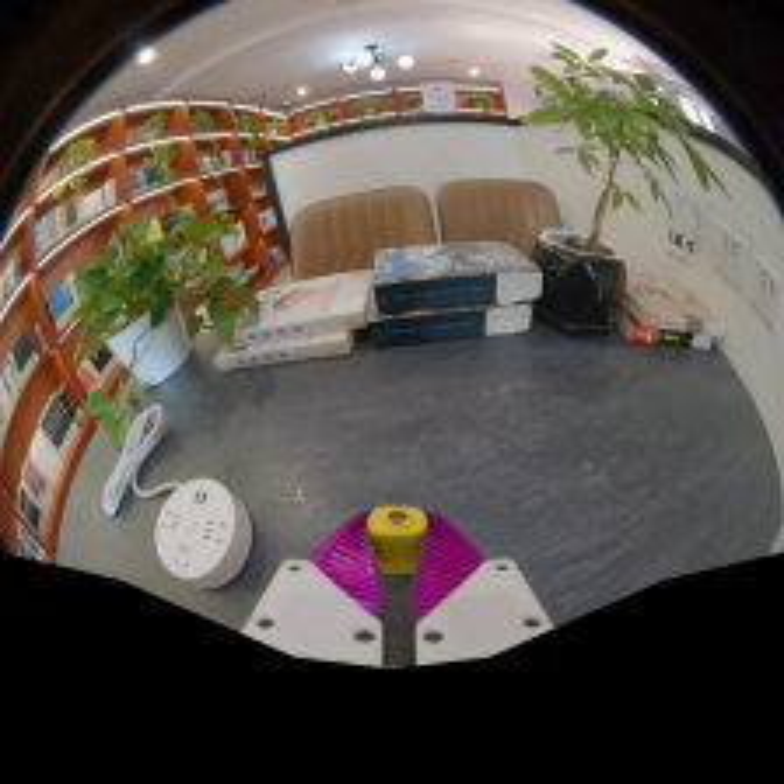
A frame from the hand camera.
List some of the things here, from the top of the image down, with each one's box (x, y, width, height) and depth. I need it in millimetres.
1. brown leather chair: [438, 178, 122, 78]; 792 mm
2. brown leather chair: [290, 186, 148, 94]; 766 mm
3. black book: [374, 242, 168, 73]; 328 mm
4. white book: [234, 270, 137, 76]; 399 mm
5. black book: [368, 304, 164, 46]; 361 mm
6. green plant white pot: [105, 308, 87, 77]; 416 mm
7. white book: [214, 329, 140, 42]; 381 mm
8. white round power strip: [154, 480, 98, 108]; 193 mm

